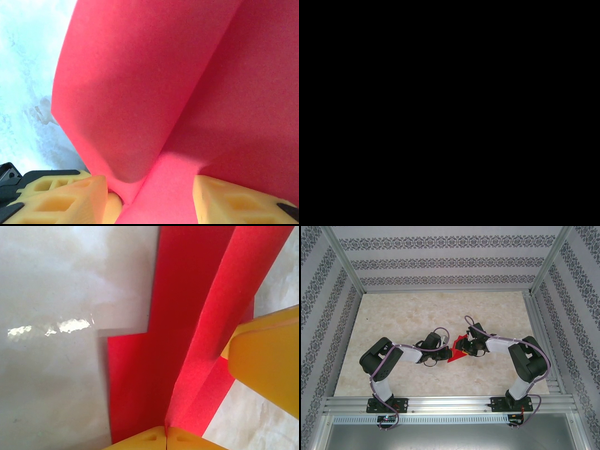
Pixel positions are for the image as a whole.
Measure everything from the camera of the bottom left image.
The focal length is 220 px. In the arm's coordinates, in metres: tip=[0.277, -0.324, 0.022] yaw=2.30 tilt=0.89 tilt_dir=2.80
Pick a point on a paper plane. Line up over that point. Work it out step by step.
Paper plane: pixel (183, 306)
Going straight down, the gripper lands at: (155, 432)
Gap right in the picture ≈ 0.003 m
Gap up in the picture ≈ 0.056 m
Picture right, in the arm's axes = (cos(yaw), sin(yaw)) = (cos(2.30), sin(2.30)) = (-0.666, 0.746)
Picture up, in the arm's axes = (-sin(yaw), cos(yaw)) = (-0.746, -0.666)
Move = gap right × picture right + gap up × picture up = 0.003 × (-0.666, 0.746) + 0.056 × (-0.746, -0.666) = (-0.044, -0.035) m
New position = tip + move = (0.277, -0.324) + (-0.044, -0.035) = (0.233, -0.359) m
Distance to move = √((-0.044)² + (-0.035)²) = 0.056 m
Lined up to begin with (within 0.02 m)? 0.056 ≥ 0.02, so no
